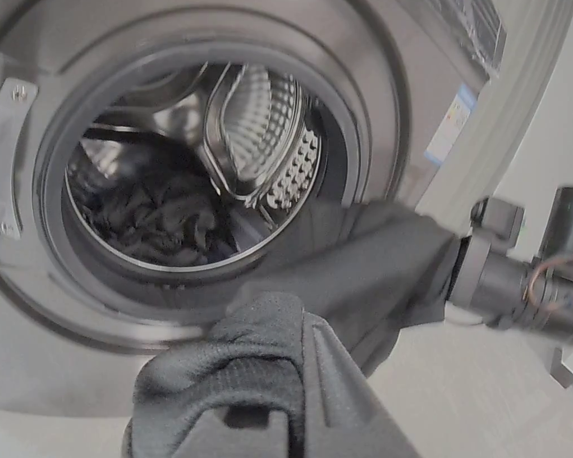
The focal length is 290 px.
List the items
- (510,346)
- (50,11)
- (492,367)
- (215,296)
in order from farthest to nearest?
(510,346)
(492,367)
(215,296)
(50,11)

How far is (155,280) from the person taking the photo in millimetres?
348

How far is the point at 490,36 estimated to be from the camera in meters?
0.27

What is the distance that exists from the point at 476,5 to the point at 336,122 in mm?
227

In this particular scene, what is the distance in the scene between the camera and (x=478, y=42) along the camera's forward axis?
25.6 centimetres

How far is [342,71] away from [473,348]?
1.42m

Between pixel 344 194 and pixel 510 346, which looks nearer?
pixel 344 194

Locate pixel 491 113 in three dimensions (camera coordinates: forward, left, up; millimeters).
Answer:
(1380, -1211, 620)

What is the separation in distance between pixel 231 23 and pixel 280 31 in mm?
39

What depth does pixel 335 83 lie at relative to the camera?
230 mm

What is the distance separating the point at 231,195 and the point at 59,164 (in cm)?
43.6

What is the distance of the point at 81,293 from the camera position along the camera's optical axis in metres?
0.25

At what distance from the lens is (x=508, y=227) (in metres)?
0.19

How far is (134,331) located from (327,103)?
32.2cm

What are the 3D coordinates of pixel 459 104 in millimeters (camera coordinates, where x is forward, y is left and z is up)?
(319, -227, 152)

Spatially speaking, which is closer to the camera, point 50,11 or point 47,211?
point 50,11

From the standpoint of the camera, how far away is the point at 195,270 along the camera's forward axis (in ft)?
1.28

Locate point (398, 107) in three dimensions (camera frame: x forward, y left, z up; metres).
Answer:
(0.277, -0.121, 0.125)

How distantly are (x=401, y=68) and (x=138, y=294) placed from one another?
36.8 centimetres

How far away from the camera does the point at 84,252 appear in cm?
25.7

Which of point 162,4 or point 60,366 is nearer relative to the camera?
point 162,4

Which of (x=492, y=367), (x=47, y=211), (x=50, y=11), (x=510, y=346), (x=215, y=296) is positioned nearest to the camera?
(x=50, y=11)

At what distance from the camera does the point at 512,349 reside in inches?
51.52
